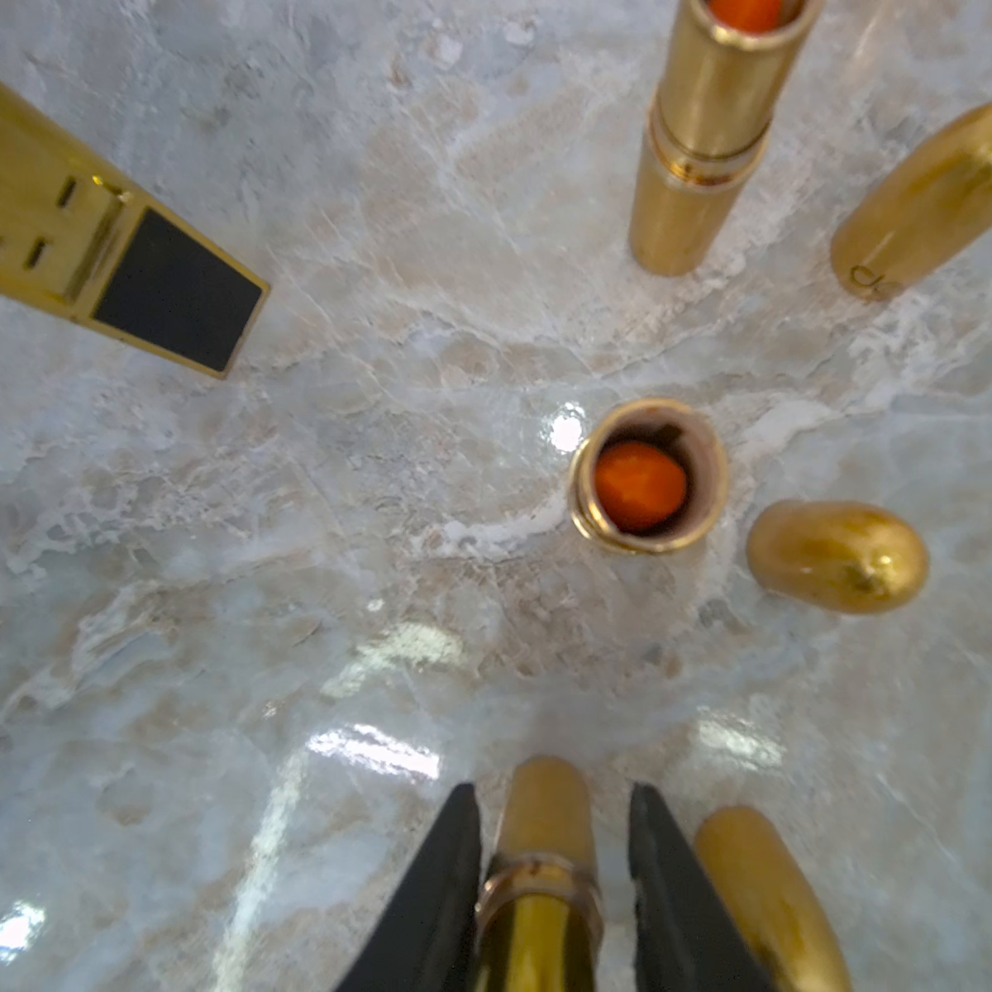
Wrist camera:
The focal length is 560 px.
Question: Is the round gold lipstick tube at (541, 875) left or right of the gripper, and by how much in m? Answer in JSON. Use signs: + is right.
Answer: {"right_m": -0.003}

